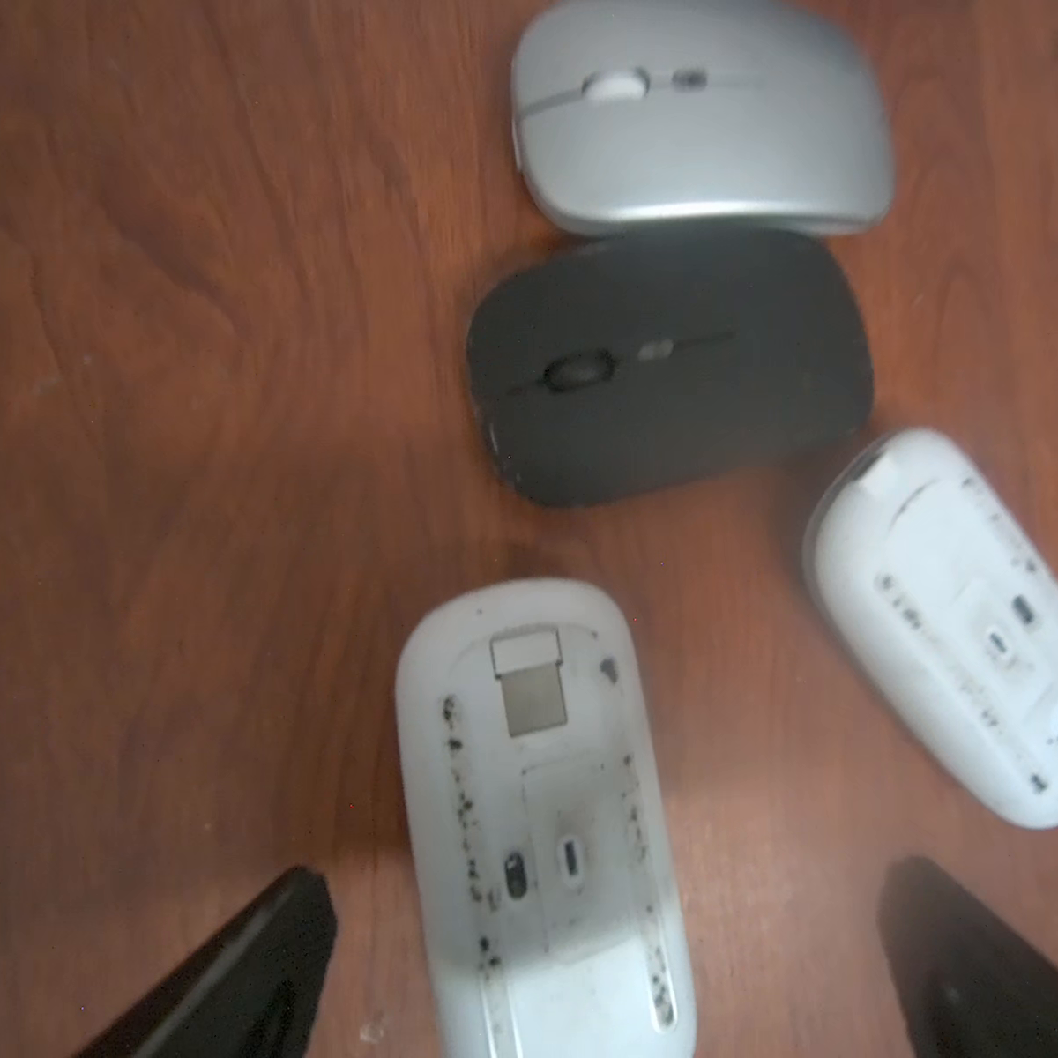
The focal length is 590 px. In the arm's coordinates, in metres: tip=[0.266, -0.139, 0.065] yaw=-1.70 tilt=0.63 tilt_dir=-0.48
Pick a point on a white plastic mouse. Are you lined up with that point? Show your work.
White plastic mouse: pixel (559, 964)
Going straight down, the gripper lands at: (584, 825)
Error right in the picture ≈ -0.005 m
Error up in the picture ≈ -0.023 m
Picture right, in the arm's axes = (cos(yaw), sin(yaw)) = (cos(-1.70), sin(-1.70)) = (-0.129, -0.992)
Picture up, in the arm's axes = (-sin(yaw), cos(yaw)) = (0.992, -0.129)
Move = error right × picture right + error up × picture up = -0.005 × (-0.129, -0.992) + (-0.023) × (0.992, -0.129) = (-0.022, 0.008) m
Target = tip + move = (0.266, -0.139) + (-0.022, 0.008) = (0.244, -0.131) m
Distance to move = √((-0.022)² + 0.008²) = 0.023 m
Lined up (within 0.02 m)? 0.023 ≥ 0.02, so no
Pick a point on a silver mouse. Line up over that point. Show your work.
Silver mouse: pixel (700, 108)
Going straight down, the gripper lands at: (584, 825)
Error right in the picture ≈ 0.028 m
Error up in the picture ≈ 0.155 m
Picture right, in the arm's axes = (cos(yaw), sin(yaw)) = (cos(-1.70), sin(-1.70)) = (-0.129, -0.992)
Picture up, in the arm's axes = (-sin(yaw), cos(yaw)) = (0.992, -0.129)
Move = error right × picture right + error up × picture up = 0.028 × (-0.129, -0.992) + 0.155 × (0.992, -0.129) = (0.150, -0.048) m
Target = tip + move = (0.266, -0.139) + (0.150, -0.048) = (0.416, -0.187) m
Distance to move = √(0.150² + (-0.048)²) = 0.157 m
Lined up before moving (within 0.02 m)? 0.157 ≥ 0.02, so no
